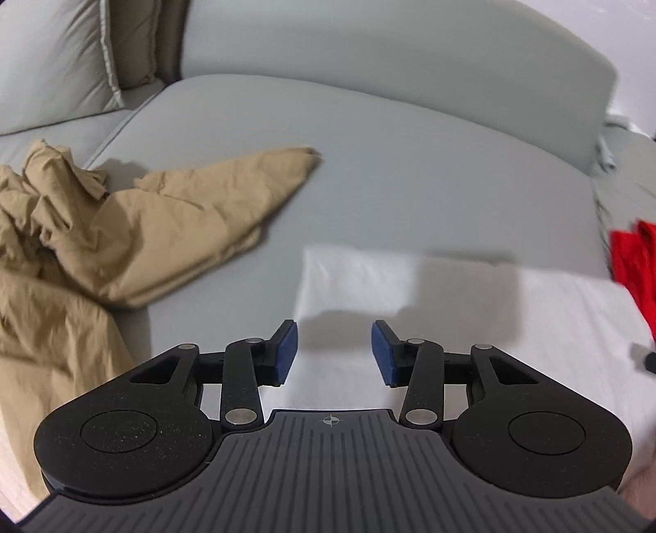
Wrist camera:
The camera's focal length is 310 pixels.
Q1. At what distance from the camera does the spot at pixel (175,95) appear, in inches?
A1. Around 16.7 inches.

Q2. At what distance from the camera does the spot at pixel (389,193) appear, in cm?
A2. Looks like 32.1 centimetres.

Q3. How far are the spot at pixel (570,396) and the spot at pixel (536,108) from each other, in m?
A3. Close to 0.555 metres.

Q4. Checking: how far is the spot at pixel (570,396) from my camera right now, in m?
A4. About 0.056 metres.

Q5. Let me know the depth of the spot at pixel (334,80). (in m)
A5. I'd estimate 0.466 metres.

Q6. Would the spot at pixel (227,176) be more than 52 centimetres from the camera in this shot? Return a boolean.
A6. false

